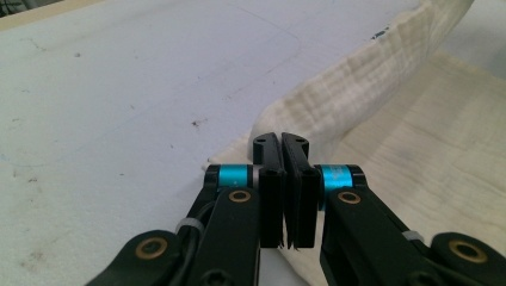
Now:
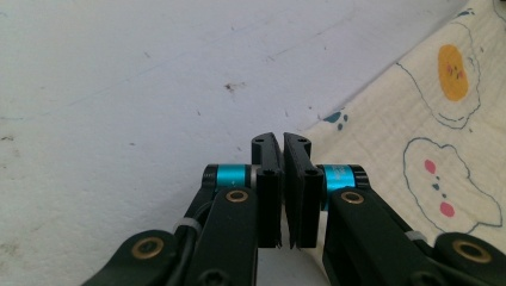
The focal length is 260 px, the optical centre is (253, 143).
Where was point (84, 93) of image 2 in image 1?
[85, 141]
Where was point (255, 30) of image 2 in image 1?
[217, 76]
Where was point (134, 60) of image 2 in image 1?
[122, 112]
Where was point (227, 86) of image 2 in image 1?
[193, 123]
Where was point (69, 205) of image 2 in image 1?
[77, 222]
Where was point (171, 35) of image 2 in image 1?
[150, 89]
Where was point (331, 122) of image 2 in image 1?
hidden
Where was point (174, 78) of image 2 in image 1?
[153, 121]
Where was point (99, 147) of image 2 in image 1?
[98, 179]
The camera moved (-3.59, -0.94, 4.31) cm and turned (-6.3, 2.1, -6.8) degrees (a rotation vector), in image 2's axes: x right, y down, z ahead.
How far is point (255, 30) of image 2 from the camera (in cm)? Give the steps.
Match in image 1: (217, 76)
Lens distortion: small
Corrected for the turn = (217, 76) rotated by (6.3, -2.1, 6.8) degrees = (216, 40)
Parallax in x = 216 - 255 = -39 px
Pixels from centre = 216 - 253 = -37 px
Depth = (focal length · move right - pixels from centre · move ahead) / parallax = (260 · (-3.59) - (-37) · 4.31) / (-39) = (-933.4 - (-159.47)) / (-39) = -773.93 / (-39) = 19.8 cm
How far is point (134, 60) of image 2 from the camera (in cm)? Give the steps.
Match in image 1: (122, 112)
Lens distortion: small
Corrected for the turn = (122, 112) rotated by (6.3, -2.1, 6.8) degrees = (113, 65)
Parallax in x = 113 - 134 = -21 px
Pixels from centre = 113 - 253 = -140 px
Depth = (focal length · move right - pixels from centre · move ahead) / parallax = (260 · (-3.59) - (-140) · 4.31) / (-21) = (-933.4 - (-603.4)) / (-21) = -330 / (-21) = 15.7 cm
